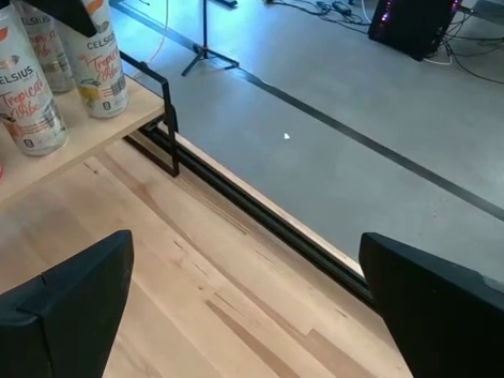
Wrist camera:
My fingers need to get to the white can at pixel (93, 55). Left or right, up or down, forward or back, by how much each (cm)? Tell me briefly.

It needs 15.0 cm to the left, 5.6 cm up and 29.8 cm forward.

From the fingertips, how would one move along the gripper's axes to arrive at the silver can at pixel (39, 23) (cm)? Tell me briefly.

Move the gripper 21.9 cm to the left, 9.1 cm up and 33.1 cm forward.

